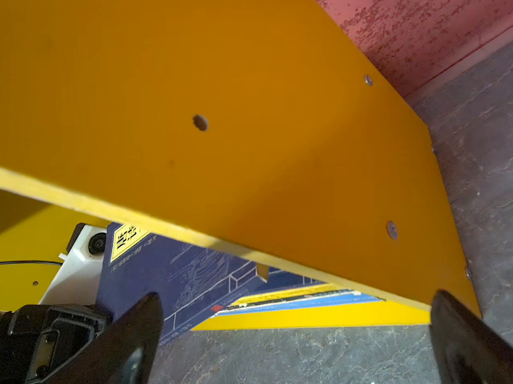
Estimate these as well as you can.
Question: how far left-right is the yellow label at 127,235 relative to the hand
Use mm.
Answer: 148 mm to the left

Question: Estimate how much forward motion is left before the fingertips come level with the yellow label at 127,235. Use mm.
Answer: 132 mm

